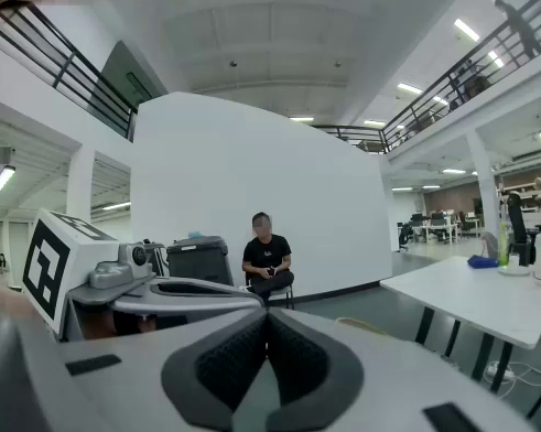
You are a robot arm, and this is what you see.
- depth to point column 283, row 179: 2.3 m.
- point column 188, row 200 depth (from camera): 2.2 m.
- point column 236, row 83/point column 332, row 174 closer to camera: Point column 332, row 174.
- point column 216, row 86 depth value: 4.7 m.
